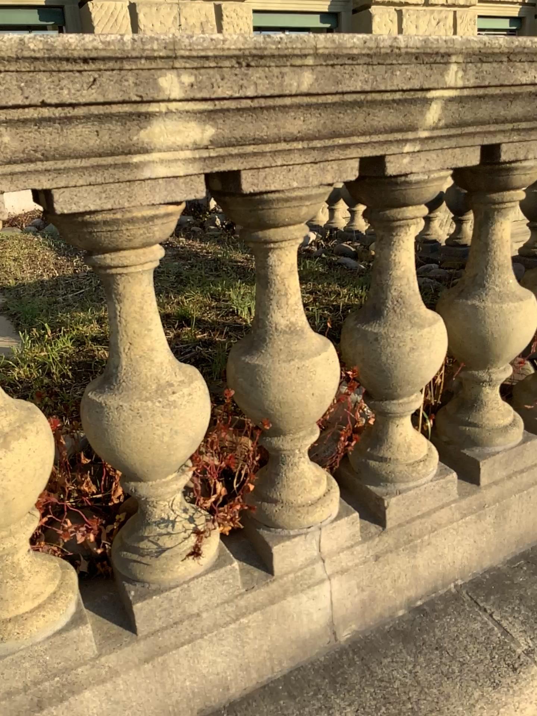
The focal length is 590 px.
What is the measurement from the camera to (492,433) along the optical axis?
1.31m

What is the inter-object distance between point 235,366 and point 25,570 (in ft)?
1.49

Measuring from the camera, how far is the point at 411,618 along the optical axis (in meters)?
1.18

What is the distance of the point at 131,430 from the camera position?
2.88 feet

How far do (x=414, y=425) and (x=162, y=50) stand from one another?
962mm

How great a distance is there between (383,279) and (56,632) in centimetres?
81

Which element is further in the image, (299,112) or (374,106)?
(374,106)

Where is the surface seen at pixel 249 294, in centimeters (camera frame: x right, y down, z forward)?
(-7, -21, 219)

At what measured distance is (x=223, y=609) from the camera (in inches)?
40.2

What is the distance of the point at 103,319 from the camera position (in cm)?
95

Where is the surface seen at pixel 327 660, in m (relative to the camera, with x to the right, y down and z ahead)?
(0.11, 0.58, 1.11)

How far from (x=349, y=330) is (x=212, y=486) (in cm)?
40

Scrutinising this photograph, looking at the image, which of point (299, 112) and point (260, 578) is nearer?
point (299, 112)

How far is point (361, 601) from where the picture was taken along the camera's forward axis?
1170 millimetres

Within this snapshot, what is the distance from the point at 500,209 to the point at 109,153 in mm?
785

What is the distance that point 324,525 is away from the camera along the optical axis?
43.6 inches

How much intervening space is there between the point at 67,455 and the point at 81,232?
23.9 inches

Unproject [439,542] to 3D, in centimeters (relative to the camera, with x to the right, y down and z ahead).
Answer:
(37, 42, 127)

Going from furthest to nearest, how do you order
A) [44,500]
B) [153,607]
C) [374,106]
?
[44,500] → [153,607] → [374,106]

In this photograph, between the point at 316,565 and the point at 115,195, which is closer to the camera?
the point at 115,195

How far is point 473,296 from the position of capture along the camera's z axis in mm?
1216

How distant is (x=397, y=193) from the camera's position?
1016 mm

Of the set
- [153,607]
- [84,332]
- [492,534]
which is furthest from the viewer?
[84,332]
